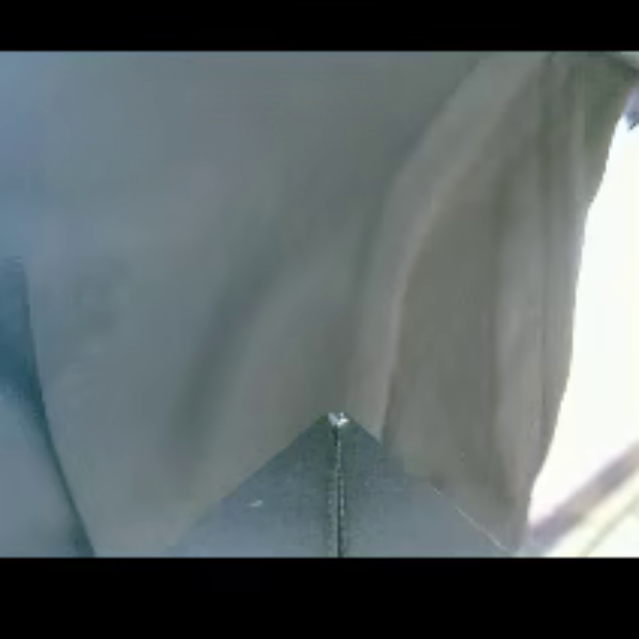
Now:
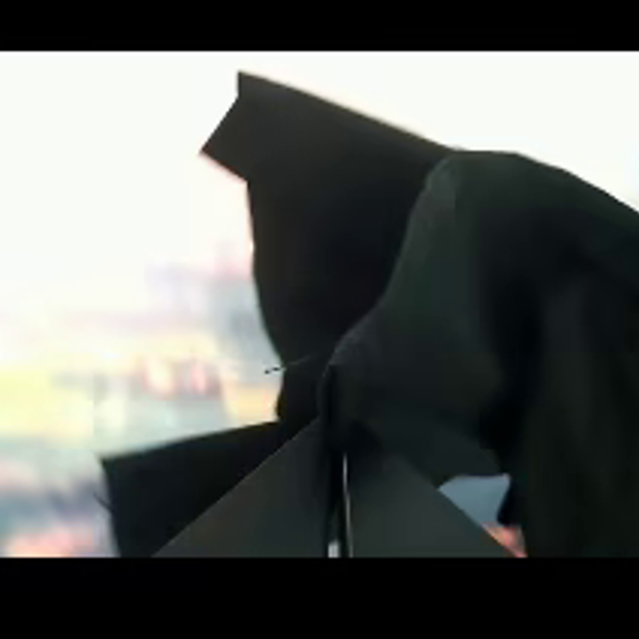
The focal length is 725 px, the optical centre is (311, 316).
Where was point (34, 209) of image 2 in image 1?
out of view
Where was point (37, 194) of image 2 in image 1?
out of view
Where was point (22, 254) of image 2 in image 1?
out of view
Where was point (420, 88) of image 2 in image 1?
out of view
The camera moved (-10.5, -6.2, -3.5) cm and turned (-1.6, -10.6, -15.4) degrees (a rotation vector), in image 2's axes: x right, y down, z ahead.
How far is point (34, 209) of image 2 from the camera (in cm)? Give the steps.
Same point in image 1: out of view, so can't triangulate
Estimated depth ~ 26.7 cm
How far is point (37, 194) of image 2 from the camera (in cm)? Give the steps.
Same point in image 1: out of view, so can't triangulate
Estimated depth ~ 26.8 cm
